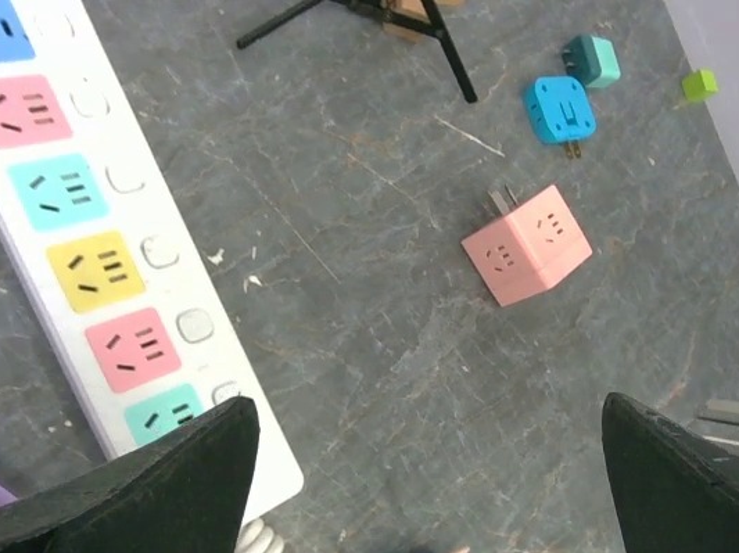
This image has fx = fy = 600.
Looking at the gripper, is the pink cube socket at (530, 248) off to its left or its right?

Right for the pink cube socket at (530, 248).

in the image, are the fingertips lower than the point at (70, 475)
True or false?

False.

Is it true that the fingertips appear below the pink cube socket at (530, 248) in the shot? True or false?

True.

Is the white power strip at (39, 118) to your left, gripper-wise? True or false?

True

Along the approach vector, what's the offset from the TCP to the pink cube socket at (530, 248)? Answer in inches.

8.8in or so.

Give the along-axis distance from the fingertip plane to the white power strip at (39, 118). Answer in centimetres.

I'd say 18.4cm.

